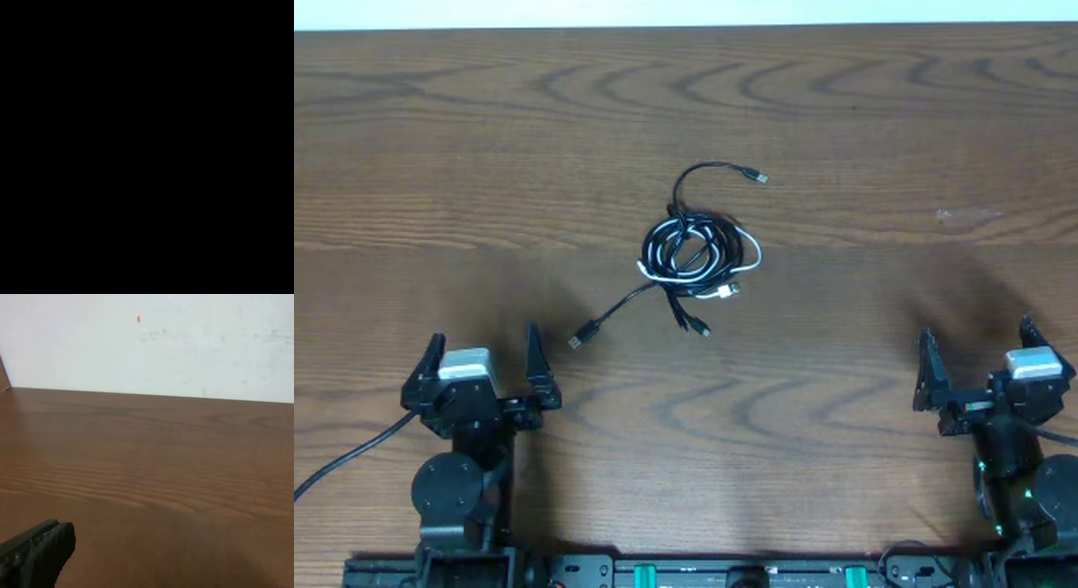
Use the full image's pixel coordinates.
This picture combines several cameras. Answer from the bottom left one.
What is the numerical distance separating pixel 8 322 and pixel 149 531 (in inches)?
23.04

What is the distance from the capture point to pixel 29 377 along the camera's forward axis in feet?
2.324

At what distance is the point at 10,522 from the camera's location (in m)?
0.337

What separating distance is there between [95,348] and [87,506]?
1.293ft

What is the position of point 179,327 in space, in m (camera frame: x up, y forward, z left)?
(0.230, 0.535, -0.066)

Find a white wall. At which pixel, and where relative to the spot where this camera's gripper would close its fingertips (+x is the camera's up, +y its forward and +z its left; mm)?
(258, 335), offset (244, 401, -204)

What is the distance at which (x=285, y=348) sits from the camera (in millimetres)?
491

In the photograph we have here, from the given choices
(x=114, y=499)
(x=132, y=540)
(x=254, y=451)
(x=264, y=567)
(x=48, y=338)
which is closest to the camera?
(x=264, y=567)

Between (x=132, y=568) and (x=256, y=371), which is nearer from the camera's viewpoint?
(x=132, y=568)

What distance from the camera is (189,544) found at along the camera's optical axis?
278 millimetres

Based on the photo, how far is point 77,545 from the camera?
0.296 m

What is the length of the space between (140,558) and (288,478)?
0.735 feet

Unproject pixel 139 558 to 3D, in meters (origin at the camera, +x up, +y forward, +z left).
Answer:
(-0.119, 0.272, 0.007)

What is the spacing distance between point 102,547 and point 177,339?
0.427m

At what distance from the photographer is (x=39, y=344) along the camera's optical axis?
2.139ft

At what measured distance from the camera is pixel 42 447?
0.474 metres

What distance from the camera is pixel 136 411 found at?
564 millimetres

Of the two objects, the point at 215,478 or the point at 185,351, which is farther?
the point at 185,351
